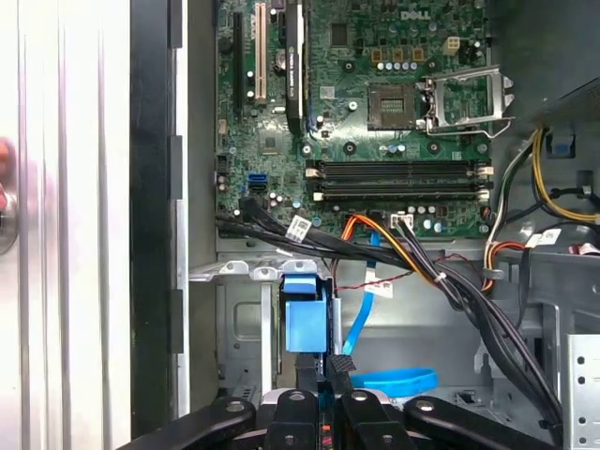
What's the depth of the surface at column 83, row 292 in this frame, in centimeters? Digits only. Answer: 35.9
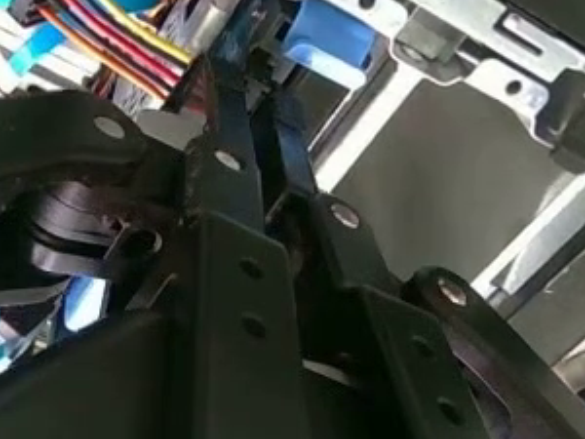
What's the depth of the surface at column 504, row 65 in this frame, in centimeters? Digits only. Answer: 15.5
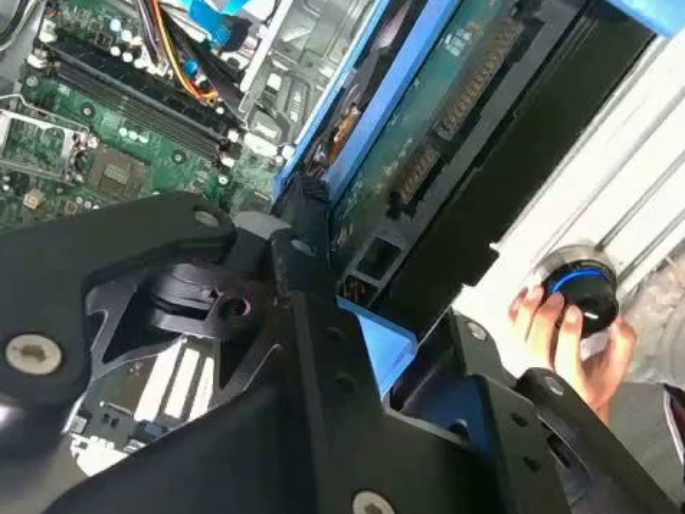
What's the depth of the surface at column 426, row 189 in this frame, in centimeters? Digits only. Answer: 11.5
